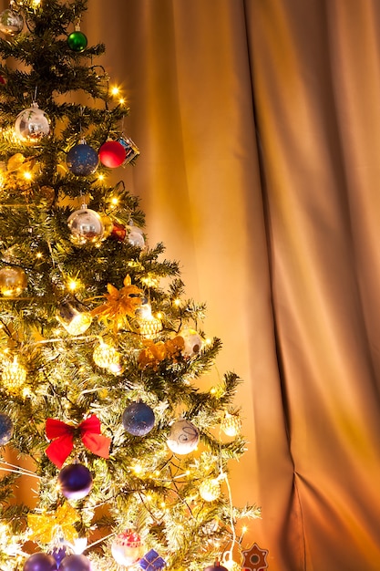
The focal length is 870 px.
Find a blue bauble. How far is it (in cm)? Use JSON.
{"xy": [138, 419], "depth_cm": 152.5}
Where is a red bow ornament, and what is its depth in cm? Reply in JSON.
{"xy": [67, 439], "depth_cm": 149.9}
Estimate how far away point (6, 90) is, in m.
1.62
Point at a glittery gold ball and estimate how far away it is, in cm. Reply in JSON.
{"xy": [107, 358], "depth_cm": 155.2}
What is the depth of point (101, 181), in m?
1.74
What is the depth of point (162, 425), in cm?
163.8
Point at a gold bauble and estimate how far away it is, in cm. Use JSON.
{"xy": [74, 317], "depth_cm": 153.0}
